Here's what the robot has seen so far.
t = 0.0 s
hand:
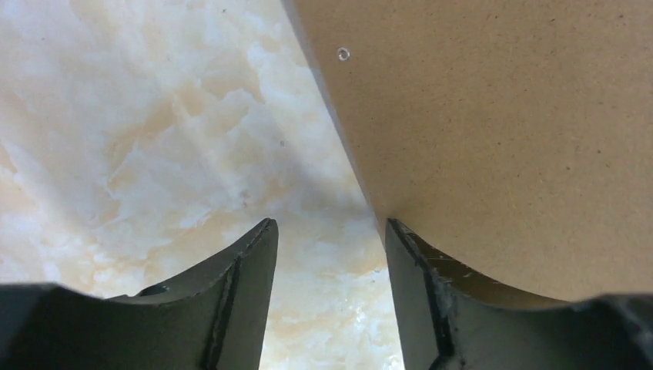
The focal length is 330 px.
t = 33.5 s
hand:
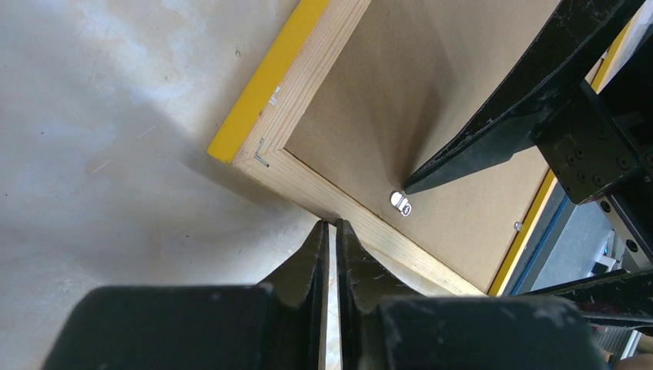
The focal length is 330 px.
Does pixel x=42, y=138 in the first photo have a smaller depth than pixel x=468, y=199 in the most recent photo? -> yes
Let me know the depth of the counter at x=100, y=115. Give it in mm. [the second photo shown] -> 98 millimeters
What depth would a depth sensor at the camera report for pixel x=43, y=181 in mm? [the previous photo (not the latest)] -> 144 millimeters
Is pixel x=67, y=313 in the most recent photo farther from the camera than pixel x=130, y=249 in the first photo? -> no
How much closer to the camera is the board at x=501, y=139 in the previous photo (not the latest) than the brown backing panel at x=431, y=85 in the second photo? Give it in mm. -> 38 millimeters
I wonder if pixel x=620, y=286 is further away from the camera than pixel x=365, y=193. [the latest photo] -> no
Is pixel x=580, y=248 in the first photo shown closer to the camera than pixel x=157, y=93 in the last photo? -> no
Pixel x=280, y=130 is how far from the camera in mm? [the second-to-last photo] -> 139 millimeters
